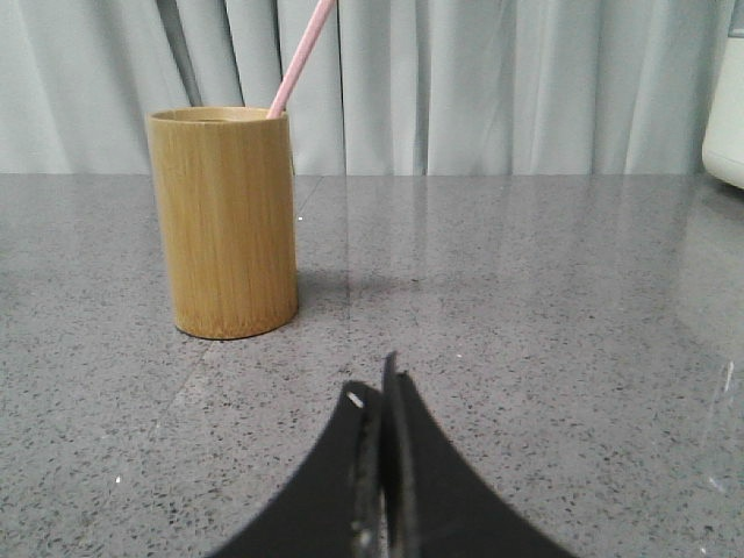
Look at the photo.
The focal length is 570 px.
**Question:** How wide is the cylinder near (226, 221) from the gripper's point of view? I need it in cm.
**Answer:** ~7.8 centimeters

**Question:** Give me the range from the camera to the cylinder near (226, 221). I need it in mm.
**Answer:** ~323 millimeters

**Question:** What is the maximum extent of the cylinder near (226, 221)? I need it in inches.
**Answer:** ~5.9 inches

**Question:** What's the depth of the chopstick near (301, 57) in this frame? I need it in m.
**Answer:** ~0.323 meters

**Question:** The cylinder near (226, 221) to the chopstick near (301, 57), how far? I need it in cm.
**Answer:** ~10.1 centimeters

